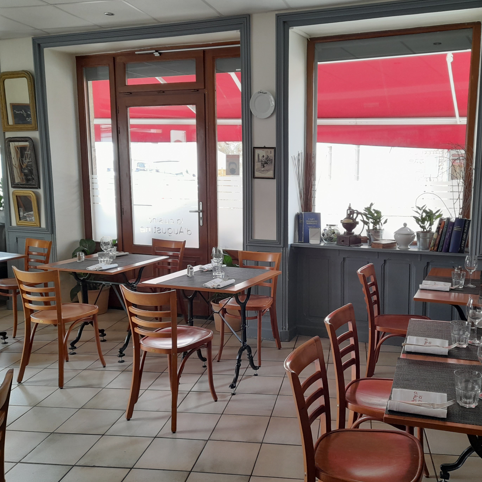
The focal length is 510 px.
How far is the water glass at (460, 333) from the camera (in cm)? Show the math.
Edges: (460, 320), (460, 347)
True span: about 11.5 cm
Span in pixels = 347 - 320 = 27 px
Distance = focal length * true span / span in pixels = 510 * 11.5 / 27 = 217.2 cm
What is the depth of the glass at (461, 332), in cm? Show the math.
Edges: (460, 320), (460, 347)
True span: about 11.6 cm
Span in pixels = 347 - 320 = 27 px
Distance = focal length * true span / span in pixels = 510 * 11.6 / 27 = 219.1 cm
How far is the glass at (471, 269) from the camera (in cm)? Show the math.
Edges: (470, 253), (470, 287)
True span: about 22.0 cm
Span in pixels = 287 - 253 = 34 px
Distance = focal length * true span / span in pixels = 510 * 22.0 / 34 = 330.0 cm
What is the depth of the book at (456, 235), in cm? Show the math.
Edges: (461, 217), (453, 252)
True span: about 28.3 cm
Span in pixels = sqrt((461 - 453)^2 + (252 - 217)^2) = 36 px
Distance = focal length * true span / span in pixels = 510 * 28.3 / 36 = 400.9 cm
